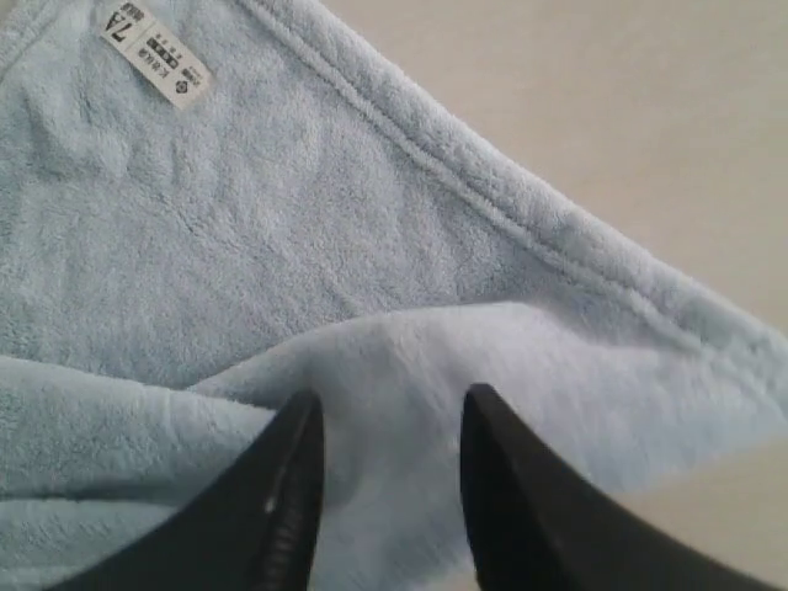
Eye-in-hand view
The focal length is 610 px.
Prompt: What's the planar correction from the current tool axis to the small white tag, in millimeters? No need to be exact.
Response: left: 105, then up: 76

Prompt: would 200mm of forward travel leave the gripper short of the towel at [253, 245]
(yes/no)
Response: No.

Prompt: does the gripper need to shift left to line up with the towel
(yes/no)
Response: Yes.

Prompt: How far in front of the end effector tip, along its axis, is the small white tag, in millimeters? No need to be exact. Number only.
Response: 172

